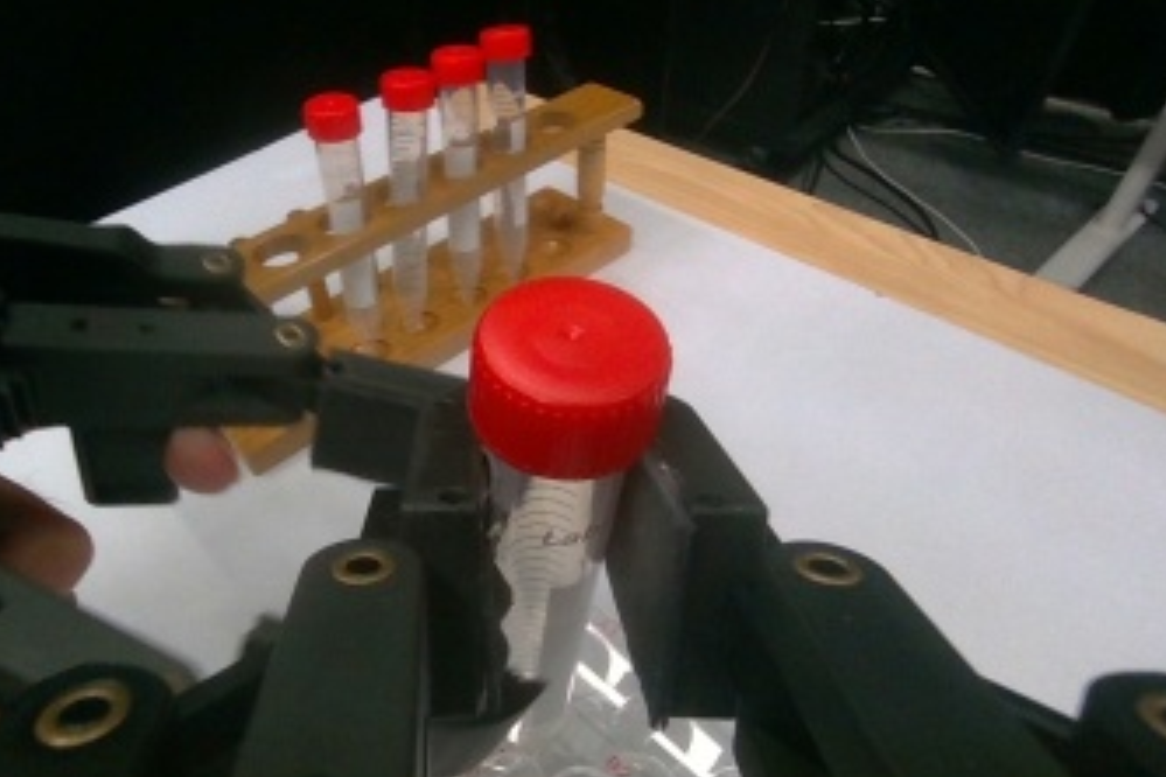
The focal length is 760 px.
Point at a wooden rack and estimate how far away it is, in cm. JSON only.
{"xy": [302, 260], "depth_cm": 29.2}
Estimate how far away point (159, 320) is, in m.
0.129
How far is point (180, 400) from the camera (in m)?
0.133
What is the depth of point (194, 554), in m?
0.302
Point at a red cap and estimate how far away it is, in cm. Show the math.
Pixel: (572, 348)
Opposite edges: (548, 473), (586, 281)
Size in pixels = sqrt((586 - 548)^2 + (473 - 281)^2) = 196 px
Physical size: about 1.9 cm
Depth = focal length * physical size / size in pixels = 760 * 1.9 / 196 = 7.4 cm
